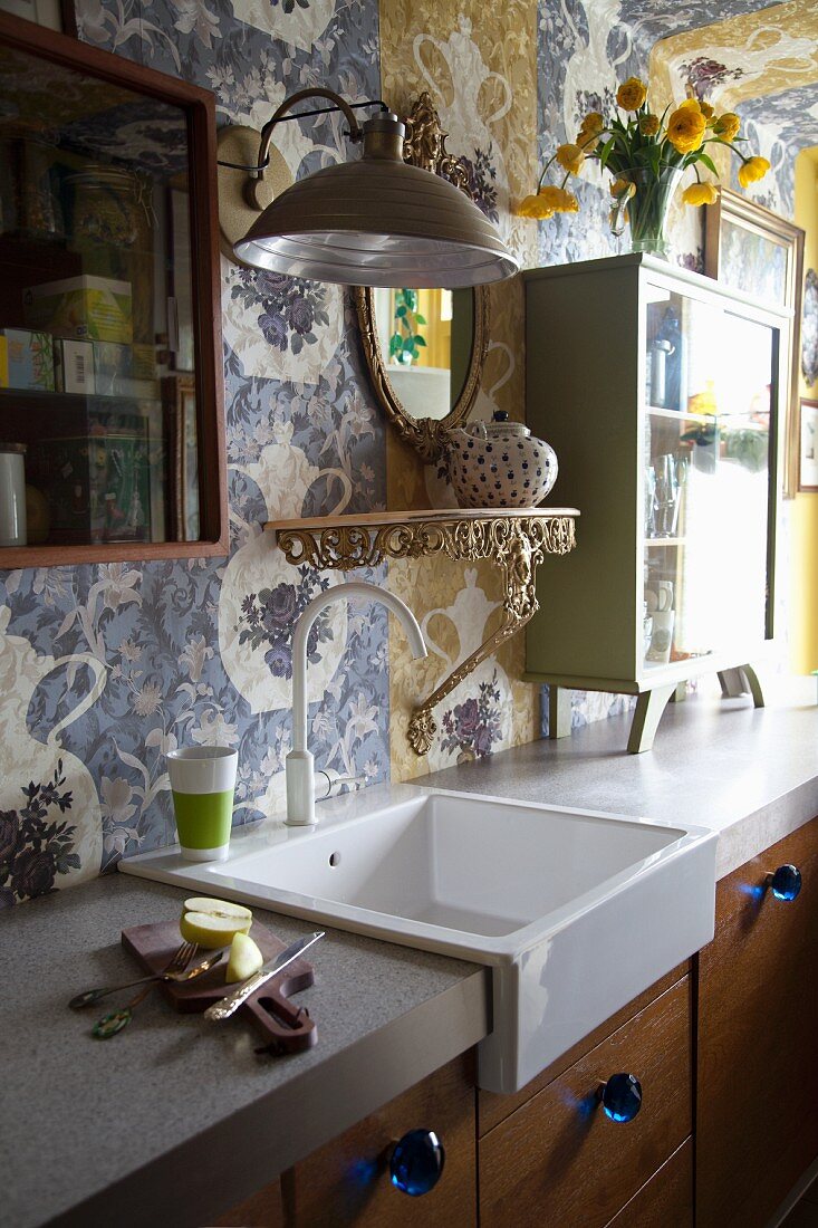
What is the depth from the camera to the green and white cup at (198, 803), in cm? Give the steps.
Edges: (203, 745), (203, 861)
Physical span across the view ~ 14.9 cm
Span in pixels = 861 - 745 = 116 px
Focal length ~ 1080 px
Depth = focal length * physical span / span in pixels = 1080 * 14.9 / 116 = 138.7 cm
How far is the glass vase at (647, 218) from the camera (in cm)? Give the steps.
Edges: (647, 168), (647, 254)
Physical span across the view ~ 17.7 cm
Span in pixels = 254 - 168 = 86 px
Depth = focal length * physical span / span in pixels = 1080 * 17.7 / 86 = 222.3 cm
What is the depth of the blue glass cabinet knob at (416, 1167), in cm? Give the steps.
Edges: (416, 1129), (416, 1197)
Physical span across the view ~ 6.2 cm
Span in pixels = 1197 - 1129 = 68 px
Depth = focal length * physical span / span in pixels = 1080 * 6.2 / 68 = 98.5 cm
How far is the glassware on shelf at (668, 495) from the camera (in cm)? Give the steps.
Edges: (666, 453), (666, 538)
Physical span across the view ~ 17.4 cm
Span in pixels = 538 - 453 = 85 px
Depth = focal length * physical span / span in pixels = 1080 * 17.4 / 85 = 221.1 cm
